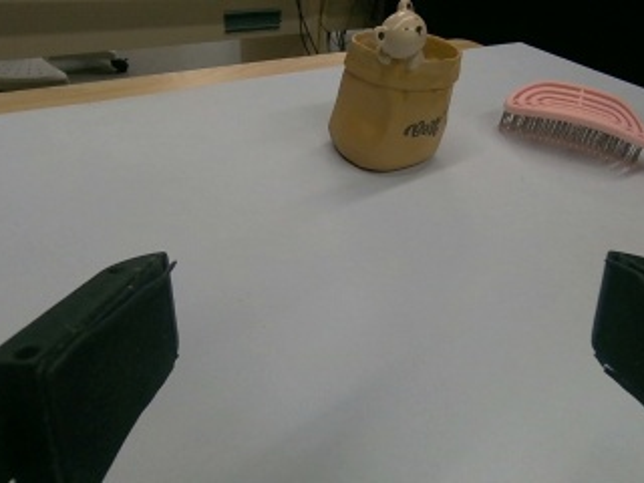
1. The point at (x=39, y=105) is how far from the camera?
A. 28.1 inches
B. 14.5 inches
B.
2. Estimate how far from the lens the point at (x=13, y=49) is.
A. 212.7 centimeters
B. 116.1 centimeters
B.
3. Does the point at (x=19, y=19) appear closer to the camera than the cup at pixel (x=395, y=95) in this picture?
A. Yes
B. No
B.
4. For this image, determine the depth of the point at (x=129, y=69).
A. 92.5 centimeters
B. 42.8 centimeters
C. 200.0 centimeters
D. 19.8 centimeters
C.
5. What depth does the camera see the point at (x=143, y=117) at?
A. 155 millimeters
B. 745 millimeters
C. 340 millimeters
C.
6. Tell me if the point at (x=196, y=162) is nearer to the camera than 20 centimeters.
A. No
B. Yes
A.
